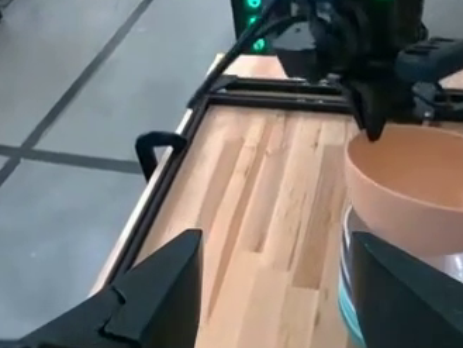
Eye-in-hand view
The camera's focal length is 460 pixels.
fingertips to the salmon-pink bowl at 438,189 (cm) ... 34.2
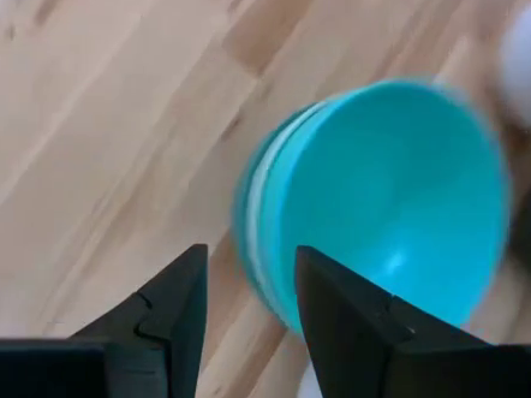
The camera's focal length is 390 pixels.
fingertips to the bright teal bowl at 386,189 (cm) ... 17.4
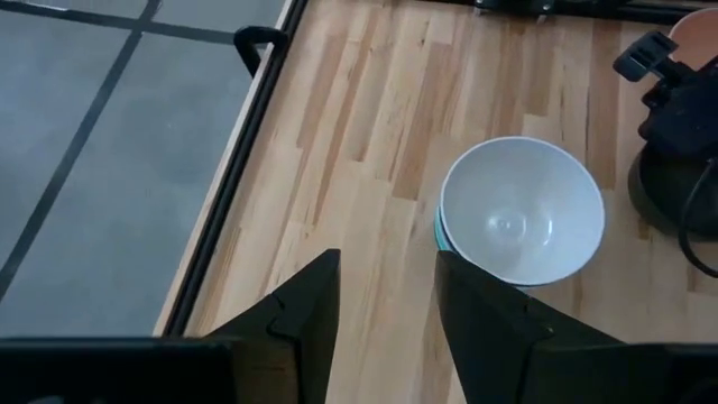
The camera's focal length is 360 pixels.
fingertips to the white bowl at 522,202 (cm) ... 32.1
